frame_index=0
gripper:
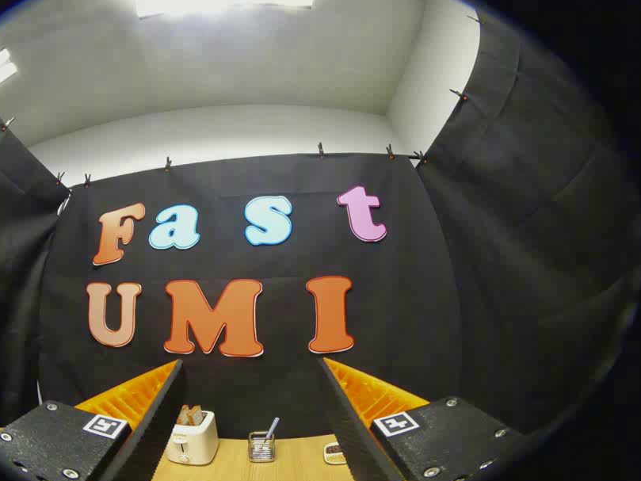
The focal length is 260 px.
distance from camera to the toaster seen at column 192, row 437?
38.1 cm.

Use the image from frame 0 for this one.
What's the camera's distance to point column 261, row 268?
87.6 cm.

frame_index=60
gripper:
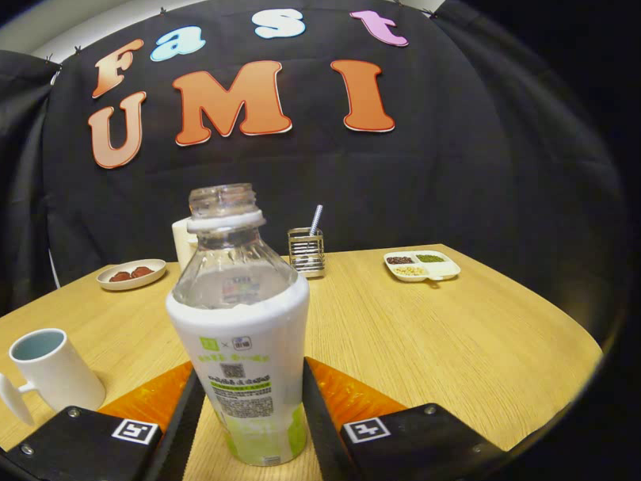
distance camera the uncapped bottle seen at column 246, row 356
8.5 cm.

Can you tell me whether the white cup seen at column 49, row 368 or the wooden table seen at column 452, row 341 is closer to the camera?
The white cup.

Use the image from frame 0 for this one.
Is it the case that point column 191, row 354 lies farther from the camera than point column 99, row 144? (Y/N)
N.

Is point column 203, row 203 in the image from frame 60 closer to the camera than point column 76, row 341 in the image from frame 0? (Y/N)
Y.

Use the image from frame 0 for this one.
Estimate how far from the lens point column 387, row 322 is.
84.3 cm.

